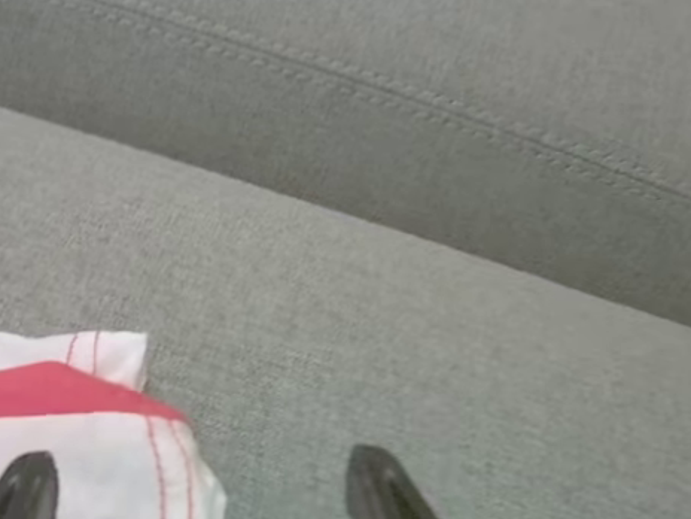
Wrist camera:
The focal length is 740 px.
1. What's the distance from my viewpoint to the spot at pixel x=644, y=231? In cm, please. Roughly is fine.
I'd say 37 centimetres.
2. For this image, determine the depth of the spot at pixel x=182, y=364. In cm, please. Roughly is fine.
It's roughly 18 centimetres from the lens.
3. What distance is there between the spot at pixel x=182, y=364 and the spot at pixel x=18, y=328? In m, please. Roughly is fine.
Around 0.04 metres.
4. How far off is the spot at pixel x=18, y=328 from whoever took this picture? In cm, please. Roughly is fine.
Depth: 17 centimetres.
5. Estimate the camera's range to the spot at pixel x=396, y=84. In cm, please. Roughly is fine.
Roughly 35 centimetres.
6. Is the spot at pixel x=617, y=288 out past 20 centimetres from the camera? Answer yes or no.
yes
